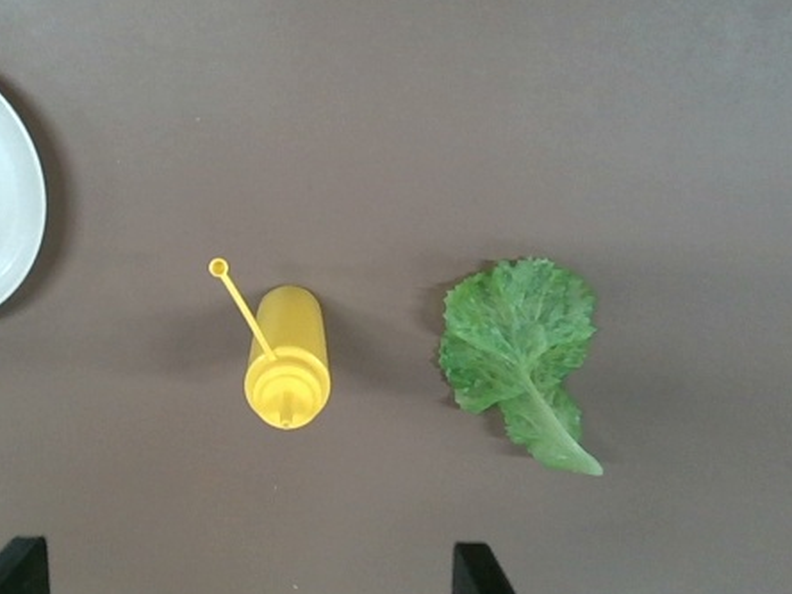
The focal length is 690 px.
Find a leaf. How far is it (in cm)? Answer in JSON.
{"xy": [521, 348], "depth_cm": 49.7}
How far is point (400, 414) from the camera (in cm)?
53.8
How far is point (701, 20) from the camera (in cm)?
45.1
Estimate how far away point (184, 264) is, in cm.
50.8
